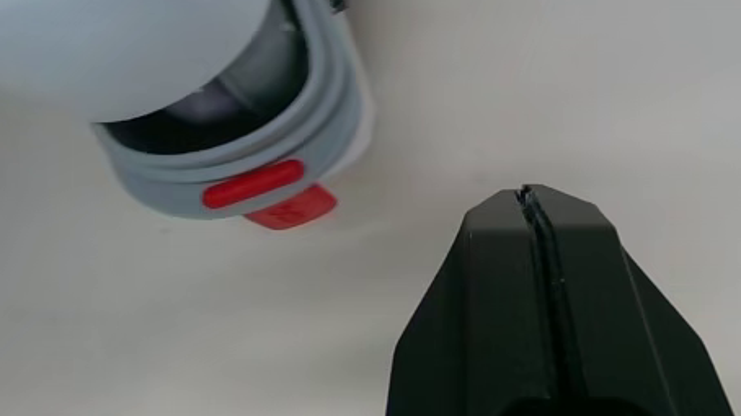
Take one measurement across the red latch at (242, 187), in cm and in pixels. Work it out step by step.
True span ≈ 1.9 cm
Endpoints: (202, 201), (304, 167)
Span in the image = sqrt((304 - 202)^2 + (201 - 167)^2) = 108 px
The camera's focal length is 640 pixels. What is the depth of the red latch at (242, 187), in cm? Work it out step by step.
Distance = focal length * true span / span in the image = 640 * 1.9 / 108 = 11.3 cm
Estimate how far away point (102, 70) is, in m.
0.09
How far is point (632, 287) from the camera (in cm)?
6.7
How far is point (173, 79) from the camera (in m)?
0.10
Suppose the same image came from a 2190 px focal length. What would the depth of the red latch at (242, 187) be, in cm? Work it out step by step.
Distance = focal length * true span / span in the image = 2190 * 1.9 / 108 = 38.5 cm
